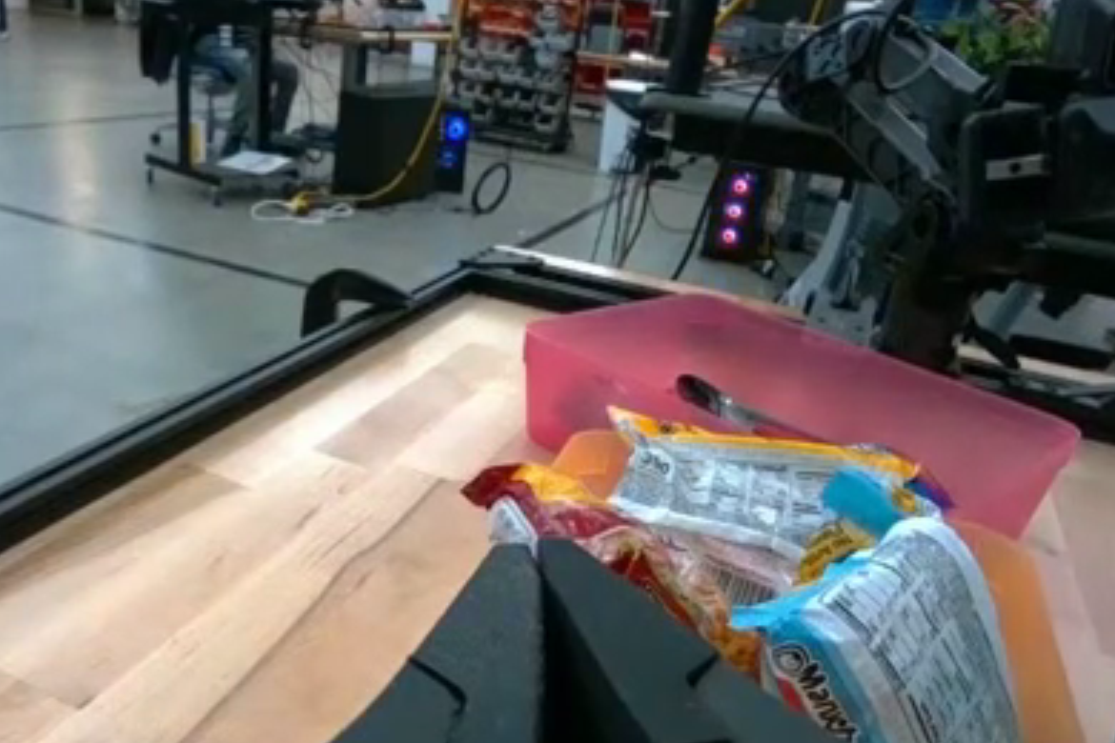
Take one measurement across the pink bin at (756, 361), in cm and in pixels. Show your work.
Actual size ≈ 29.3 cm
Edge pixels: (526, 352), (1071, 457)
Size in pixels = √((1071 - 526)² + (457 - 352)²) = 555 px
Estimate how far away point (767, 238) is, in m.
3.572
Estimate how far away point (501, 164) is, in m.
4.729
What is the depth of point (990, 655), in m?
0.250
